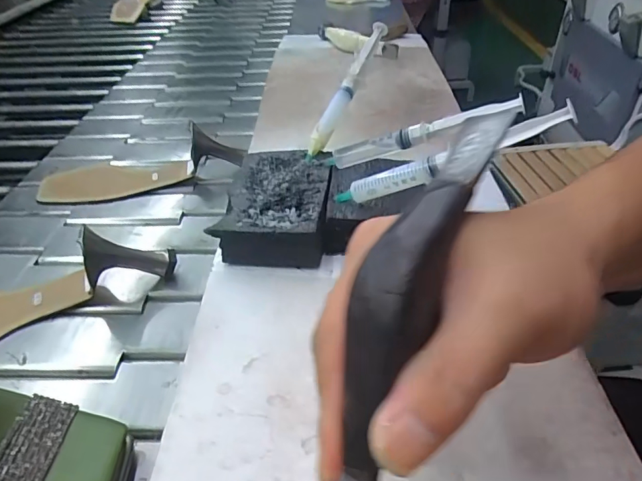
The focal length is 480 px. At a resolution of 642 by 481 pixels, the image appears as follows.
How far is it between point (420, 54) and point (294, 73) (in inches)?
8.17

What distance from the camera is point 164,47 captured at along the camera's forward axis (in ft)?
3.44

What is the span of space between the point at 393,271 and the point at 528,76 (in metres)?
2.79

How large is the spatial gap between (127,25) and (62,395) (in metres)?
1.10

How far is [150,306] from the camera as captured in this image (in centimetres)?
41.2

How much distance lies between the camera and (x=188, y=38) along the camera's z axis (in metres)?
1.08

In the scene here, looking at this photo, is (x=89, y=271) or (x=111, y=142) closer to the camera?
(x=89, y=271)

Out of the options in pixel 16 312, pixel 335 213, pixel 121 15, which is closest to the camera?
pixel 335 213

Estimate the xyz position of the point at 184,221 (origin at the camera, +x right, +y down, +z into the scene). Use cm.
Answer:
(-14.5, -2.0, 50.8)

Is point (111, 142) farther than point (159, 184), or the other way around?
point (111, 142)

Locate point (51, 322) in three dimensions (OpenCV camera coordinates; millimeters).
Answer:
(-226, 69, 399)

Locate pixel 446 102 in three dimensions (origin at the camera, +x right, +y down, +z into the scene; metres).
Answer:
(0.160, -0.177, 0.610)

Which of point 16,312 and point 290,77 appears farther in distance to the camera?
point 290,77

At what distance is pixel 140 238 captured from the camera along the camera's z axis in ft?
1.58

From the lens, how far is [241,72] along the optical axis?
0.88 metres

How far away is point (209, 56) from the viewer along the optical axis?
3.162ft

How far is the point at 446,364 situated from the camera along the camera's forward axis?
14.6 centimetres

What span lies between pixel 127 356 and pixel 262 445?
17.0 centimetres

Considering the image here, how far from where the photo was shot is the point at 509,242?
17.2cm

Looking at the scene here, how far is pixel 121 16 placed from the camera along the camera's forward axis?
3.986 ft

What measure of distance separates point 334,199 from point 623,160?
0.645 ft

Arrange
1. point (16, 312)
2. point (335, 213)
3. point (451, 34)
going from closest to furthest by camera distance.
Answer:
1. point (335, 213)
2. point (16, 312)
3. point (451, 34)
